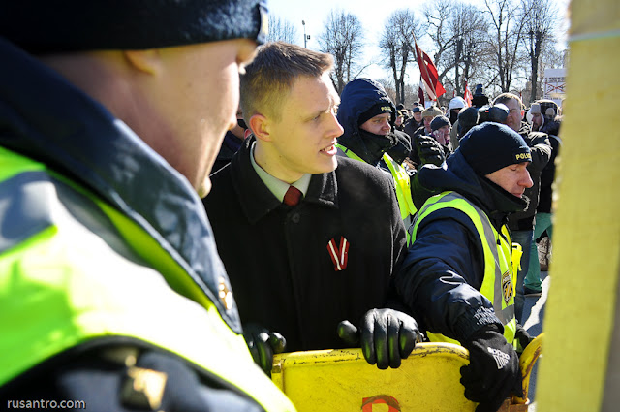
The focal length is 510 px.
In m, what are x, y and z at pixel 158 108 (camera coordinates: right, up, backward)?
(-0.23, 0.15, -0.76)

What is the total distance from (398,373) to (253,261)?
28.7 inches

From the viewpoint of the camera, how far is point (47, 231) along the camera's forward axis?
53 cm

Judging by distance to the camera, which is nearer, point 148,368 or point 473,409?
point 148,368

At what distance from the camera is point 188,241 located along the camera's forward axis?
708mm

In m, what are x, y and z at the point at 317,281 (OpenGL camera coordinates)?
(0.03, -0.32, -2.15)

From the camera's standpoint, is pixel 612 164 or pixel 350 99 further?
pixel 350 99

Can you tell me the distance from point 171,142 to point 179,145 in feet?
0.05

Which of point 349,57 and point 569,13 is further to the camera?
point 349,57

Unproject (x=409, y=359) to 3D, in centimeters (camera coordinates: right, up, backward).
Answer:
(34, -53, -178)

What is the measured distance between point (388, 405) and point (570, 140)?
1444mm

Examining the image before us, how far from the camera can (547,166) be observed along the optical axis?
6.29 metres

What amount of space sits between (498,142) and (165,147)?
106 inches

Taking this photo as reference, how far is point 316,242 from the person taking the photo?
2.17 metres

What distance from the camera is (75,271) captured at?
521 millimetres

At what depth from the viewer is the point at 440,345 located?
1787mm

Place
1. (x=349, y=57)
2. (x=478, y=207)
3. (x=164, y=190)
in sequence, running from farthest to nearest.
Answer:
(x=349, y=57), (x=478, y=207), (x=164, y=190)

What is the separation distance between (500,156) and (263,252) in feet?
5.50

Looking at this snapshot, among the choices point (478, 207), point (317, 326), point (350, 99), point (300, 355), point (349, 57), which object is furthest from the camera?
point (349, 57)

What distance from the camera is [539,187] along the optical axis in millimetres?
5668

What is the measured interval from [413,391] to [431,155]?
4.16 metres

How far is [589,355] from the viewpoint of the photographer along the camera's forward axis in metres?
0.58

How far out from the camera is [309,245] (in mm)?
2168
